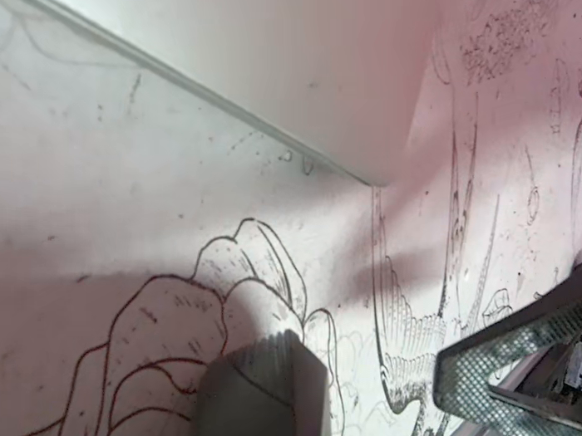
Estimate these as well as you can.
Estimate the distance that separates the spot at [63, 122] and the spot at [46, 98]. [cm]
The spot at [63, 122] and the spot at [46, 98] sit about 0.5 cm from each other.

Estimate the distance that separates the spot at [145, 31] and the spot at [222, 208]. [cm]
The spot at [145, 31] and the spot at [222, 208] sit about 4.0 cm from each other.

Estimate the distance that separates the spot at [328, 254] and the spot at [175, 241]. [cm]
The spot at [328, 254] and the spot at [175, 241] sit about 5.8 cm from each other.

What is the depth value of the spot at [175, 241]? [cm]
Measured from the camera, the spot at [175, 241] is 11.2 cm away.

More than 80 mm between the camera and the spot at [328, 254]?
Yes.

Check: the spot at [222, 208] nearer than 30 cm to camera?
Yes.

